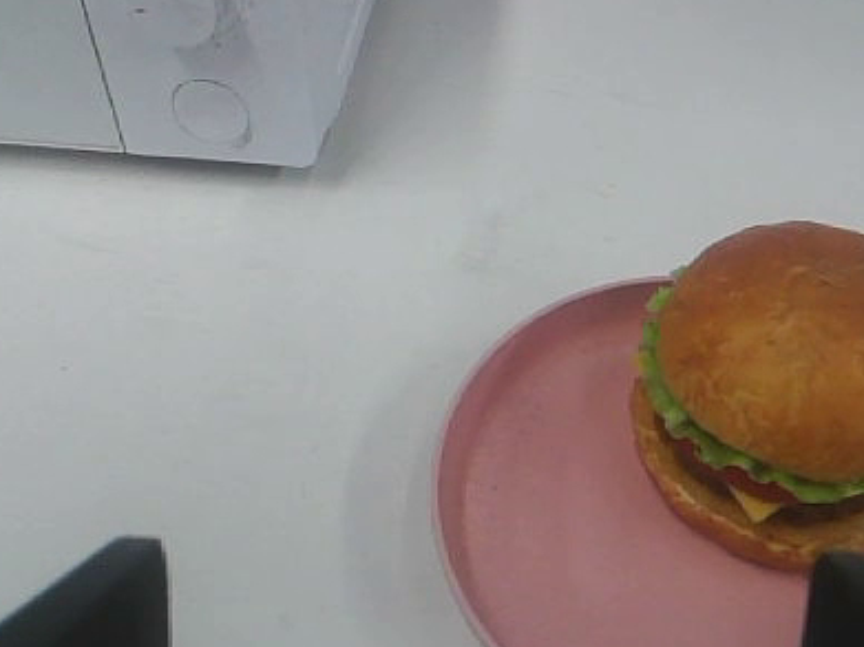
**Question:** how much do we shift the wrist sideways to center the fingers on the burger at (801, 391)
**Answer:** 94 millimeters right, roughly.

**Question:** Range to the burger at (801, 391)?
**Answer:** The depth is 329 millimeters.

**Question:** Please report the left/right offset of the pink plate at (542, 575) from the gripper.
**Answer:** Close to 20 millimeters right.

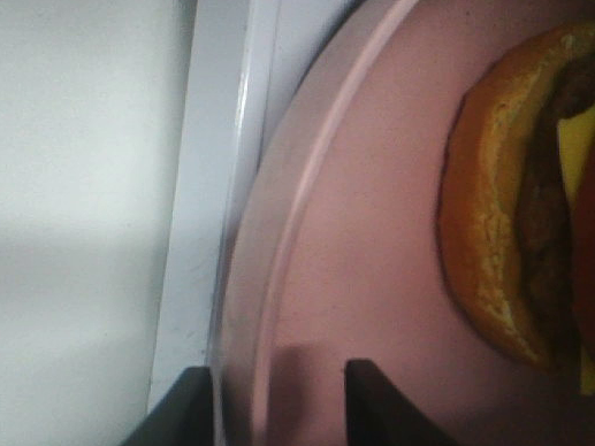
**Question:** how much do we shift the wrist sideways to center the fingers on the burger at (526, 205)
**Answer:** 65 millimeters right, roughly.

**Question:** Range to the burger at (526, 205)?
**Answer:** The depth is 147 millimeters.

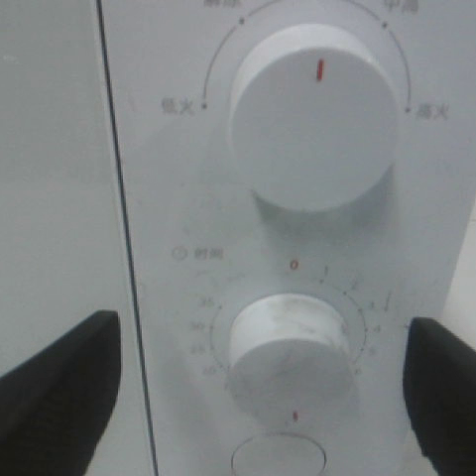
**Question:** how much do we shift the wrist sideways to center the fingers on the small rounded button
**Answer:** 5 millimeters right, roughly.

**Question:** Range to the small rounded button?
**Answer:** The depth is 183 millimeters.

